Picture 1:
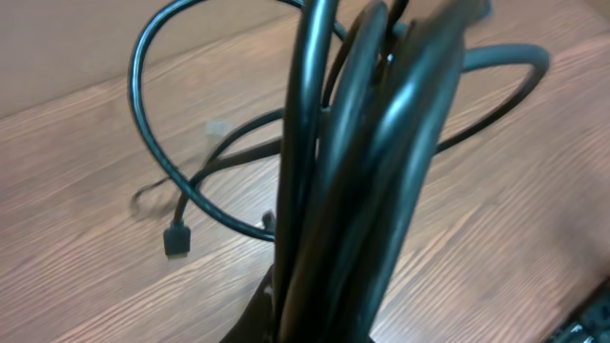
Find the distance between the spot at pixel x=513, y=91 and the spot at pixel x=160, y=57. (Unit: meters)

0.720 metres

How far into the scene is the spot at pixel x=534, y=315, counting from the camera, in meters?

0.473 metres

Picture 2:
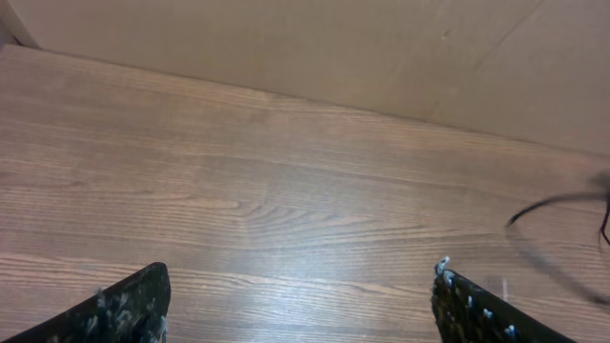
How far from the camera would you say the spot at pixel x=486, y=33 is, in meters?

0.515 metres

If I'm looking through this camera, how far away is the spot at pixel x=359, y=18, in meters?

0.502 metres

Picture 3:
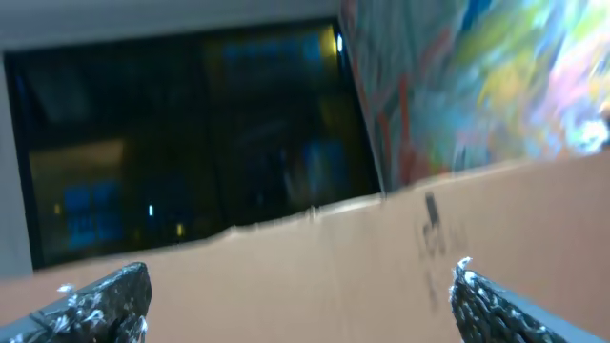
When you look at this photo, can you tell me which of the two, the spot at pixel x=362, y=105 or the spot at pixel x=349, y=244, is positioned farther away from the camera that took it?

the spot at pixel x=362, y=105

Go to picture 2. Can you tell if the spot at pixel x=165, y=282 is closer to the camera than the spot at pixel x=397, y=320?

yes

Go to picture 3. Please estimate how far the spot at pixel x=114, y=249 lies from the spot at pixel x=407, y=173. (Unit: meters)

2.043 metres

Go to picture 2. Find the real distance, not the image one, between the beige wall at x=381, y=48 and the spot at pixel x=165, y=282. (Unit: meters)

0.556 metres

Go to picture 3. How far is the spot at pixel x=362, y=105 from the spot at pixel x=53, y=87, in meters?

2.288 metres

